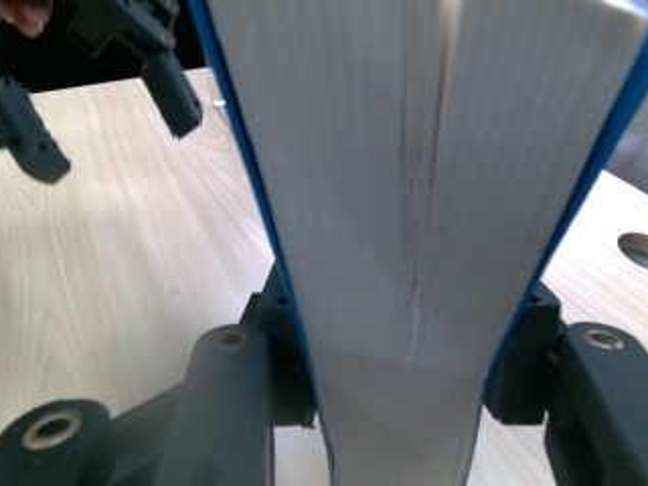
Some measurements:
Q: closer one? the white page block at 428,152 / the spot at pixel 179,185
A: white page block at 428,152
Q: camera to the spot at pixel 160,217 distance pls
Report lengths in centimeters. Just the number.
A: 38.8
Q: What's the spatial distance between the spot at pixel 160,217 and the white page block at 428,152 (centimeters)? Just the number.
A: 37.1
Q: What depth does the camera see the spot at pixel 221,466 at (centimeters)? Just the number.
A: 4.7
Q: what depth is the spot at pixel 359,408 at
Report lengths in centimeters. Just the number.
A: 8.2
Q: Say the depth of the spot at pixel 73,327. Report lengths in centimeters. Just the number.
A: 30.0
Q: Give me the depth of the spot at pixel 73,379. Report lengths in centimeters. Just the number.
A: 27.1
